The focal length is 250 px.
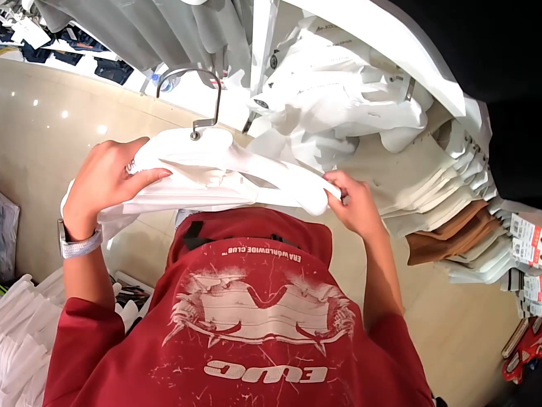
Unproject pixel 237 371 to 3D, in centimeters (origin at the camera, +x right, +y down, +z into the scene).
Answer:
(-2.4, 14.8, 18.6)

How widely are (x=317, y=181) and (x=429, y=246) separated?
65.2 cm

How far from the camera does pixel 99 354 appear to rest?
0.187 m

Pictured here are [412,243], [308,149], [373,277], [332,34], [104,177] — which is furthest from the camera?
[308,149]

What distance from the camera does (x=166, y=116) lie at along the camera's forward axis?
1316 millimetres

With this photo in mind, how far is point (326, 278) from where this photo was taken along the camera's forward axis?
360 millimetres

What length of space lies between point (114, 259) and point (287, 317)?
58.46 inches

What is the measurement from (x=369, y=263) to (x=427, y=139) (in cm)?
44.2

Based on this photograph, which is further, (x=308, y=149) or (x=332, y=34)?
(x=308, y=149)

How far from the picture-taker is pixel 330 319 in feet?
0.880

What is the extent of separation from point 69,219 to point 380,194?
0.742 meters

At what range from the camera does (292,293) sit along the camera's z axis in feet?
0.961

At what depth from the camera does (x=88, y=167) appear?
0.720 feet

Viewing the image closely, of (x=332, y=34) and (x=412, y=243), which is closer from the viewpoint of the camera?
(x=332, y=34)

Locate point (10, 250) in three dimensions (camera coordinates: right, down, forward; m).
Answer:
(-2.088, 0.360, 1.192)

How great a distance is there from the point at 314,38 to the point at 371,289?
1.881ft

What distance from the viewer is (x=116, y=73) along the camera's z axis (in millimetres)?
1071

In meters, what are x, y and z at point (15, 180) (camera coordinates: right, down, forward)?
(-1.935, -0.231, 1.188)

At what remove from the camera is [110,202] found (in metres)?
0.243

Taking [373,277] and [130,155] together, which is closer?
[130,155]

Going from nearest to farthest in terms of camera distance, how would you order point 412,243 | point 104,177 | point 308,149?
point 104,177 → point 412,243 → point 308,149

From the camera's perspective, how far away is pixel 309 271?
355mm

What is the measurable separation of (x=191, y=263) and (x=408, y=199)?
548 mm
